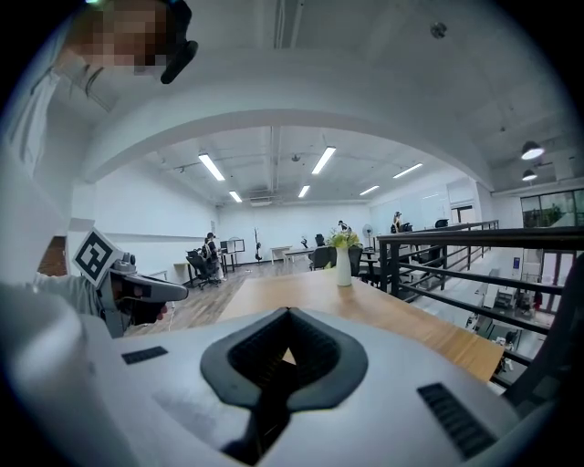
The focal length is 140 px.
Pixel x=339, y=193 farther than pixel x=393, y=206 by?
1) 0.22 metres 2) 0.66 metres 3) 1.14 metres 4) 0.38 metres
3

Estimate the distance from the camera to pixel x=224, y=143.
1) 8.59 metres 2) 4.66 metres 3) 2.53 metres
3

If I'm looking through this camera, how far away is pixel x=314, y=202?
1) 10.40 metres 2) 5.69 metres
2

